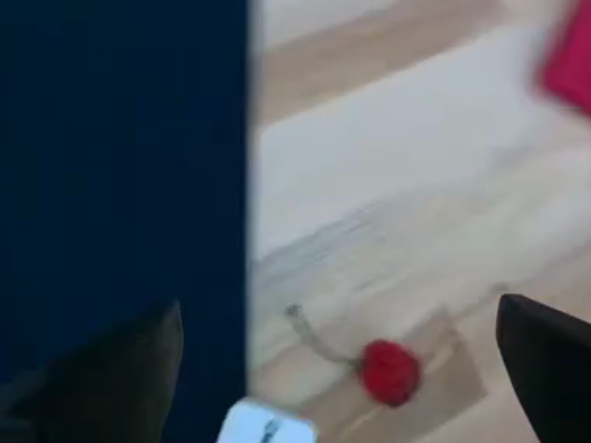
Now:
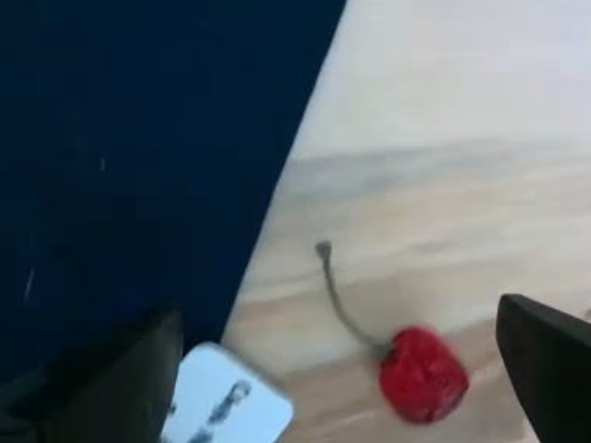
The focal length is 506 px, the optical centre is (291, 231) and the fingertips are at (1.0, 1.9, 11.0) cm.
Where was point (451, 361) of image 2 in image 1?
[404, 353]
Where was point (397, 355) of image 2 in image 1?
[368, 363]
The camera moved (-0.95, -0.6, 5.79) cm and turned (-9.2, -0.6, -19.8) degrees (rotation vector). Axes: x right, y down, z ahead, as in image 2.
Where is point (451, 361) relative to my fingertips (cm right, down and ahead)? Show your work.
Same point in image 1: (404, 353)
Lens distortion: small
Without the rotation = (404, 353) rotated by (9.2, 0.6, 19.8) degrees = (373, 302)
Disparity in x = 373 - 451 = -78 px
Pixels from centre = 373 - 291 = 82 px
Depth = (focal length * move right - pixels from centre * move ahead) / disparity = (506 * (-0.95) - 82 * 5.79) / (-78) = (-480.7 - 474.78) / (-78) = -955.48 / (-78) = 12.2 cm
Right of the camera = (x - centre x) * depth / focal length = (451 - 291) * 12.2 / 506 = 3.9 cm
Down from the camera = (y - centre y) * depth / focal length = (361 - 231) * 12.2 / 506 = 3.1 cm
From the fingertips = (right, down, depth) - fingertips = (3.9, 3.1, 12.2) - (1.0, 1.9, 11.0) = (2.9, 1.2, 1.2) cm
Between the fingers? maybe
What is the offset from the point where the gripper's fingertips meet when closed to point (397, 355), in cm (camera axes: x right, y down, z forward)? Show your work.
Same point in image 1: (368, 363)
Lens distortion: small
Without the rotation = (368, 363) rotated by (9.2, 0.6, 19.8) degrees = (337, 299)
Disparity in x = 337 - 397 = -60 px
Pixels from centre = 337 - 291 = 46 px
Depth = (focal length * move right - pixels from centre * move ahead) / disparity = (506 * (-0.95) - 46 * 5.79) / (-60) = (-480.7 - 266.34) / (-60) = -747.04 / (-60) = 12.5 cm
Right of the camera = (x - centre x) * depth / focal length = (397 - 291) * 12.5 / 506 = 2.6 cm
Down from the camera = (y - centre y) * depth / focal length = (355 - 231) * 12.5 / 506 = 3.1 cm
From the fingertips = (right, down, depth) - fingertips = (2.6, 3.1, 12.5) - (1.0, 1.9, 11.0) = (1.6, 1.2, 1.5) cm
Between the fingers? maybe
